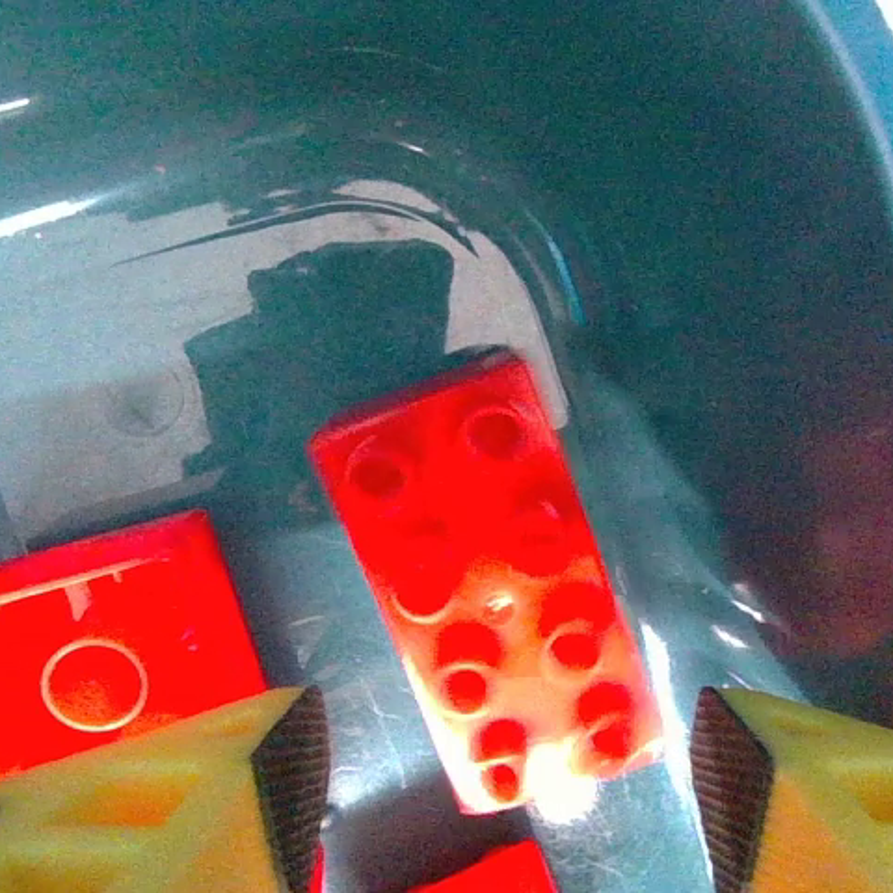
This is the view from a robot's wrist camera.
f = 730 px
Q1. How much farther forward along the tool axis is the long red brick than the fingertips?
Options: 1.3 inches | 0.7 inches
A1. 0.7 inches

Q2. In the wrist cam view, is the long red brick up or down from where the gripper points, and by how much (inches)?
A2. 0.5 inches up

